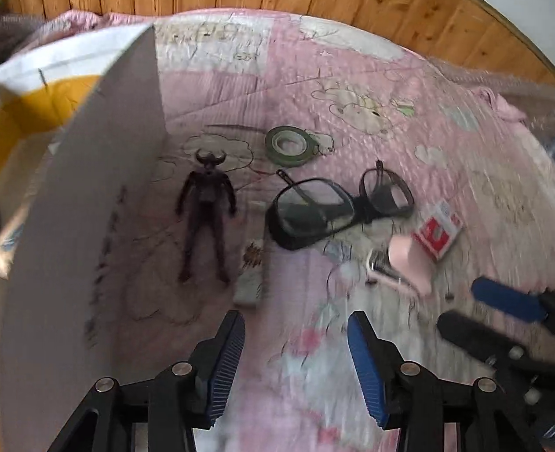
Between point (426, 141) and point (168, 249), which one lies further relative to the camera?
point (426, 141)

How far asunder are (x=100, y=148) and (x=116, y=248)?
0.070 metres

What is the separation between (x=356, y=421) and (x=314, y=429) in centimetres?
3.3

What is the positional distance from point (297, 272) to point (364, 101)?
26.3 centimetres

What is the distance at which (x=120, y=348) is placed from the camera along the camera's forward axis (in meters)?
0.155

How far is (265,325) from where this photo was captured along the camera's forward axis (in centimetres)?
18.2

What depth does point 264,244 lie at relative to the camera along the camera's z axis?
211 mm

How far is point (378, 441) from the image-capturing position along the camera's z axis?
14.8 cm

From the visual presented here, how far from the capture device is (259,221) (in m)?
0.219

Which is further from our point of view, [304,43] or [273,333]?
[304,43]

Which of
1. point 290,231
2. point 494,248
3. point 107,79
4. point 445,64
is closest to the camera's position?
point 107,79

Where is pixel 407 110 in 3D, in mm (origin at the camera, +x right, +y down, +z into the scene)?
(189, -176, 344)

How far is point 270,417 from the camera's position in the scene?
0.493 feet

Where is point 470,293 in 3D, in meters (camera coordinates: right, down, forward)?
(0.198, 0.066, 0.220)

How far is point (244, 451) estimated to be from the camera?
135 millimetres

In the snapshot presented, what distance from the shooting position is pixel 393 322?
19.6 centimetres

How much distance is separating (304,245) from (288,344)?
0.259 ft

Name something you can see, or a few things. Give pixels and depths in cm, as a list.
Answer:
- small pale packet (252, 277): 19.6 cm
